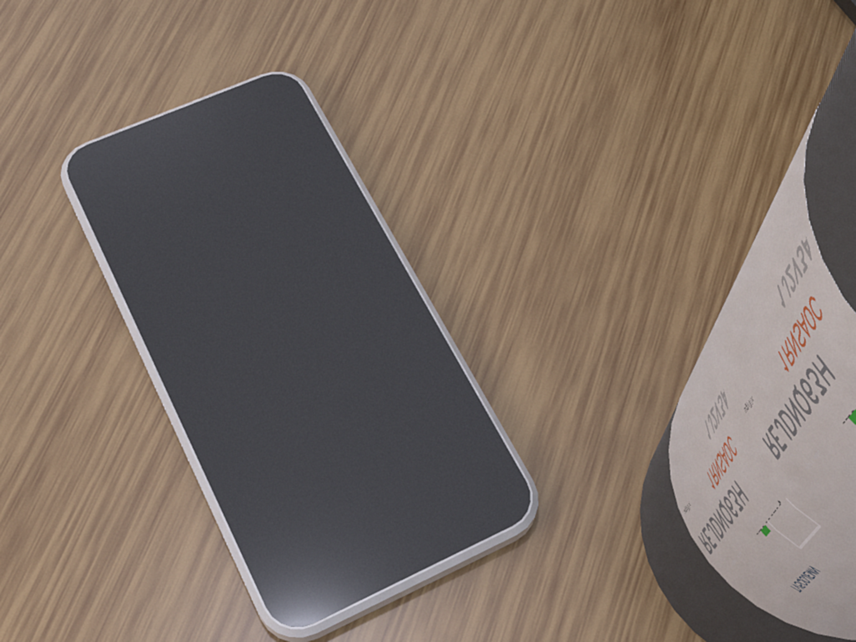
Prompt: Distance from camera to point column 180, row 153: does it exceed 200 mm?
Response: Yes

Prompt: Let me know the depth of the phone seen at column 297, row 355. Answer in a sentence.
Response: The depth of the phone seen at column 297, row 355 is 343 mm.

Prompt: I'm wondering how far point column 524, row 499 is from the phone seen at column 297, row 355. Answer in a sentence.
Response: The estimated distance from point column 524, row 499 to the phone seen at column 297, row 355 is 68 mm.

